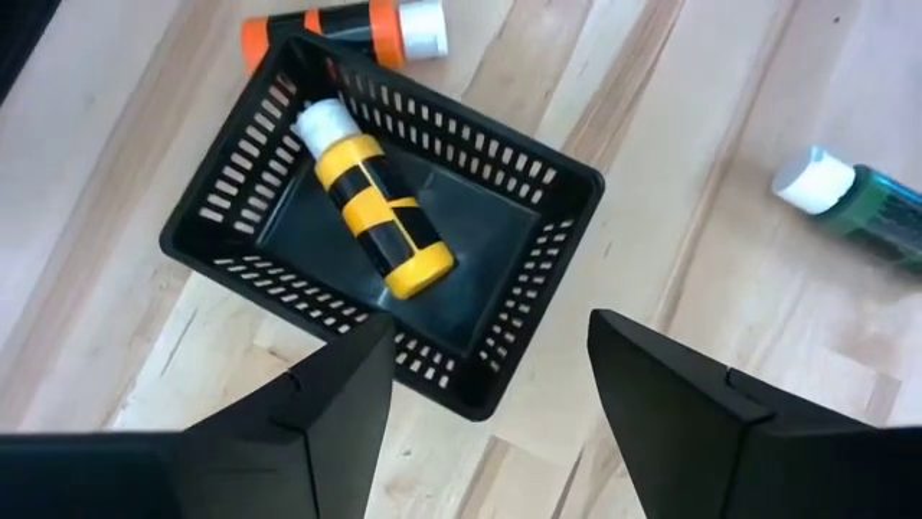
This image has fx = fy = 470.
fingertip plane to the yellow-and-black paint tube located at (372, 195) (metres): 0.11
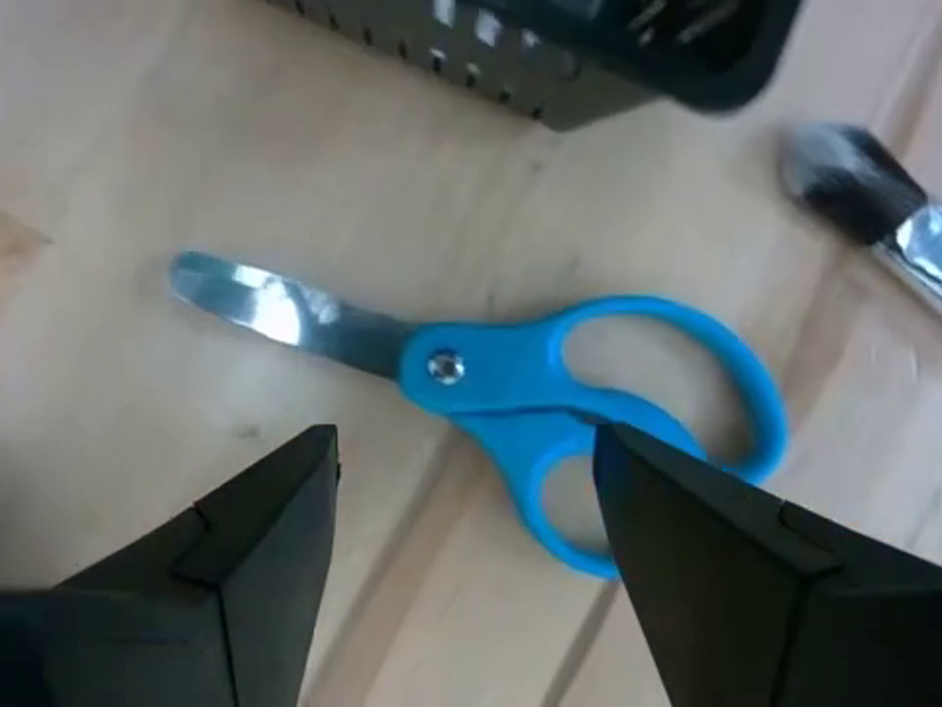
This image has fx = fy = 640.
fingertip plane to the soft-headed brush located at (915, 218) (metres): 0.04
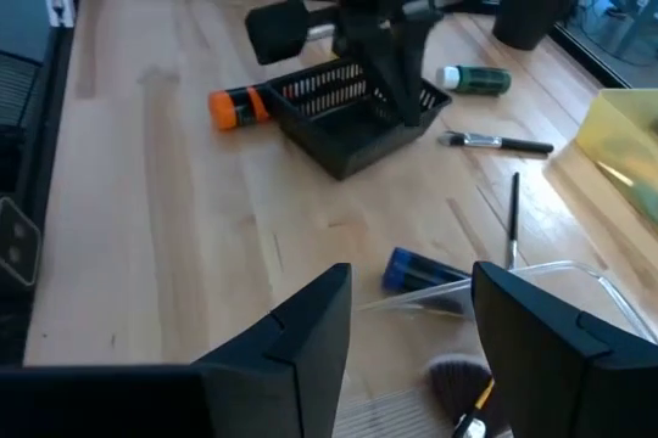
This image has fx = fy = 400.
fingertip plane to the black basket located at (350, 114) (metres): 0.35
